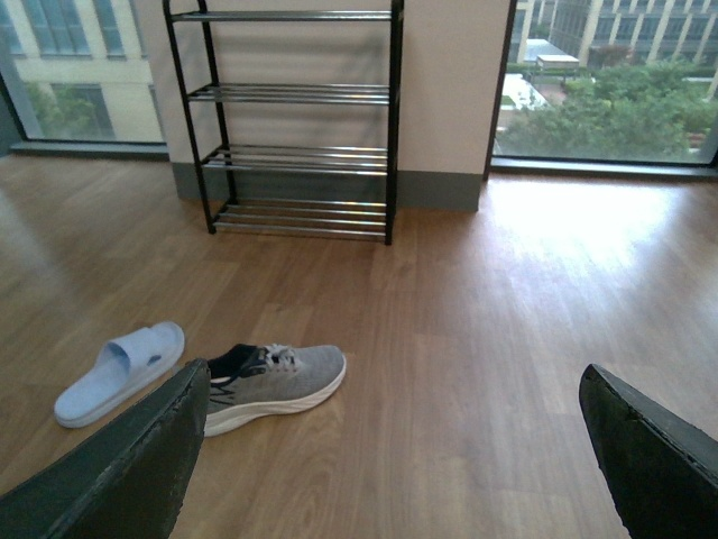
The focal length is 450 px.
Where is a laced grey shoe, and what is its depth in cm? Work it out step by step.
Position in the image: (275, 378)
Endpoints: (260, 347), (279, 414)
Apparent span = sqrt((279 - 260)^2 + (414 - 347)^2) = 70 px
Real span: about 11.0 cm
Depth = focal length * real span / apparent span = 450 * 11.0 / 70 = 70.7 cm
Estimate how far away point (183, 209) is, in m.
1.41
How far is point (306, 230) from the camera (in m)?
1.26
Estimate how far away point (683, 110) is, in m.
1.63
